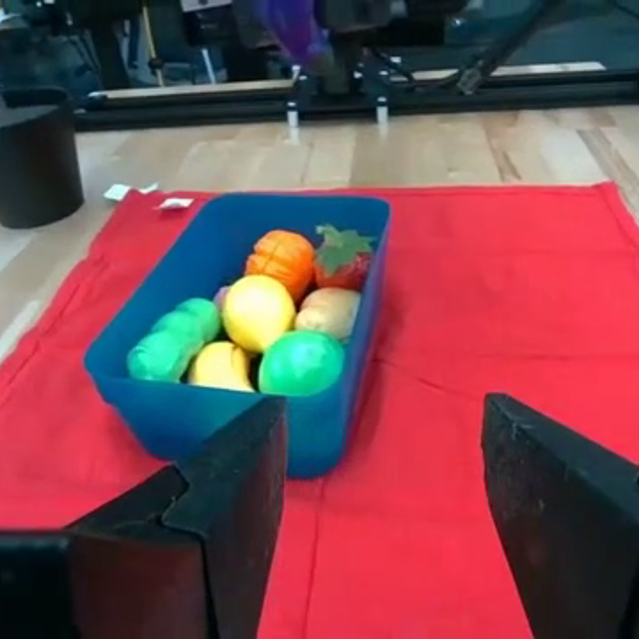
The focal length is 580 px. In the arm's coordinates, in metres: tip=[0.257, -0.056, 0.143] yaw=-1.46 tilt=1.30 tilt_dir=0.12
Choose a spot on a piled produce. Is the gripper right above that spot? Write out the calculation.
Piled produce: at (261, 320)
Where the gripper would land: below the image
Gap right in the image ~ -0.048 m
Gap up in the image ~ 0.189 m
Image right, in the arm's axes = (cos(yaw), sin(yaw)) = (cos(-1.46), sin(-1.46)) = (0.111, -0.994)
Image up, in the arm's axes = (-sin(yaw), cos(yaw)) = (0.994, 0.111)
Move = gap right * image right + gap up * image up = -0.048 * (0.111, -0.994) + 0.189 * (0.994, 0.111) = (0.183, 0.069) m
Goal = tip + move = (0.257, -0.056) + (0.183, 0.069) = (0.440, 0.013) m
Distance to move = sqrt(0.183**2 + 0.069**2) = 0.196 m
Lined up (within 0.02 m)? 0.196 >= 0.02, so no
